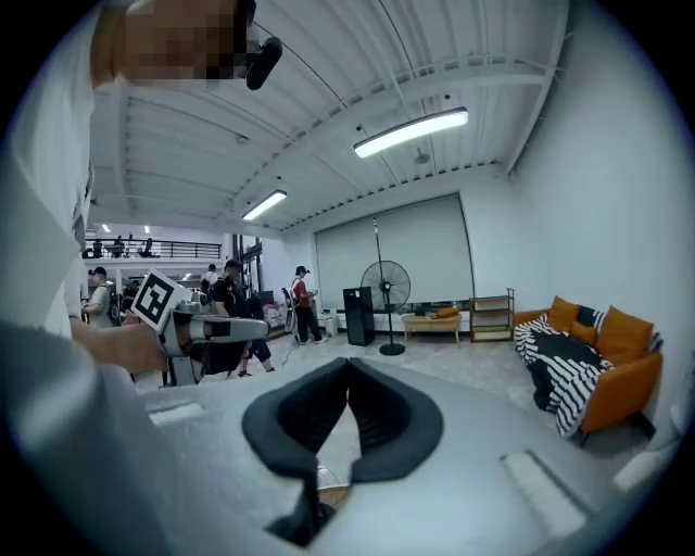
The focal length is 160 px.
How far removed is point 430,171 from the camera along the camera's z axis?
2.500 metres

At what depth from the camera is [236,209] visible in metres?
2.813

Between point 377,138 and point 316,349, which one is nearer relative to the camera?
point 377,138

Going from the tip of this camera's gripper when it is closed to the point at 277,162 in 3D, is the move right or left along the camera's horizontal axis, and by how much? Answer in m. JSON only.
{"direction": "left", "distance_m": 0.945}

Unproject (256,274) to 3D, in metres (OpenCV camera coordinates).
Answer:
(-3.596, -0.077, 5.867)

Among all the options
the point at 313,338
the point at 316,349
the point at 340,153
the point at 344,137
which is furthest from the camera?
the point at 313,338

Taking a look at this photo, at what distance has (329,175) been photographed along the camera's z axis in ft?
8.169

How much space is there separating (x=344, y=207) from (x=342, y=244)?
90.3cm

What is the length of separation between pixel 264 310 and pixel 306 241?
7.236 ft

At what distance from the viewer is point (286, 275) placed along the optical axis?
4.819 metres

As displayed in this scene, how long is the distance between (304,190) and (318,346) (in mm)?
3007

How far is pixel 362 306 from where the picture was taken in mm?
2847

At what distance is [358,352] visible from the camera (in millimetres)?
2597

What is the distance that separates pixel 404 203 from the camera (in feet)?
10.057

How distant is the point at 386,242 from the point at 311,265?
2.048 metres

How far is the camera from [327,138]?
1.471 m

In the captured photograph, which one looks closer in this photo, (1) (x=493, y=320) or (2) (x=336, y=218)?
(1) (x=493, y=320)

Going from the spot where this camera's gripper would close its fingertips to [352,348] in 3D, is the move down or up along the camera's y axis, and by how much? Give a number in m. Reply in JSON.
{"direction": "down", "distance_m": 1.244}

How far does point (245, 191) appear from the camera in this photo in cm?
226.7

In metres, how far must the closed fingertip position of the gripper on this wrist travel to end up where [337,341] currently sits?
3.367

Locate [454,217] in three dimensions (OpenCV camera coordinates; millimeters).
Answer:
(2075, -1152, 2786)

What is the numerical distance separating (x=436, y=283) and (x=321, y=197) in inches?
115.44

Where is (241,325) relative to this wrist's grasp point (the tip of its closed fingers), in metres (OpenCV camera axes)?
(-0.137, 0.013, 0.084)

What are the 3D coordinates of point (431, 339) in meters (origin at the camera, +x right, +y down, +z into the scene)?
(1.518, 1.163, 2.701)

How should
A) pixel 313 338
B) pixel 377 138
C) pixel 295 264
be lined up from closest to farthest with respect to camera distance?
pixel 377 138
pixel 313 338
pixel 295 264

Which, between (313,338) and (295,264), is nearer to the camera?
(313,338)

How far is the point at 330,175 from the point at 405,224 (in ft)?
5.918
